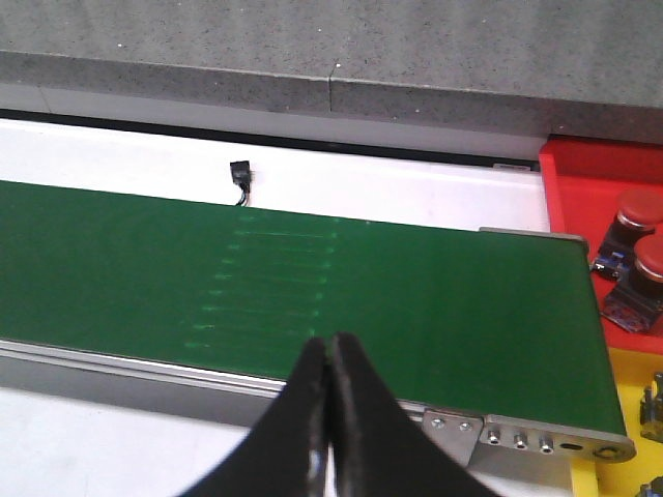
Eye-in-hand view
- How much distance separates the camera from the spot at pixel (560,111)? Answer in a sentence.
- In camera coordinates, the spot at pixel (560,111) has a depth of 48.2 cm.
- The spot at pixel (168,376) or the spot at pixel (301,226): which one is farther away from the camera? Answer in a sentence.
- In terms of distance to the camera, between the spot at pixel (168,376) and the spot at pixel (301,226) the larger belongs to the spot at pixel (301,226).
- Ranking the spot at pixel (55,69) and the spot at pixel (69,337) by distance from the camera, which comes out farther? Answer in a sentence.
- Of the spot at pixel (55,69) and the spot at pixel (69,337), the more distant from the viewpoint is the spot at pixel (55,69).
- How far is the spot at pixel (247,20) from where the picture was taken? Answer in a sentence.
- In this image, the depth of the spot at pixel (247,20) is roughly 60.8 cm.
- Please compute the straight-line distance between the spot at pixel (55,69) and the spot at pixel (168,376). Answer in a sentence.
- Taking depth into account, the spot at pixel (55,69) and the spot at pixel (168,376) are 42.1 cm apart.
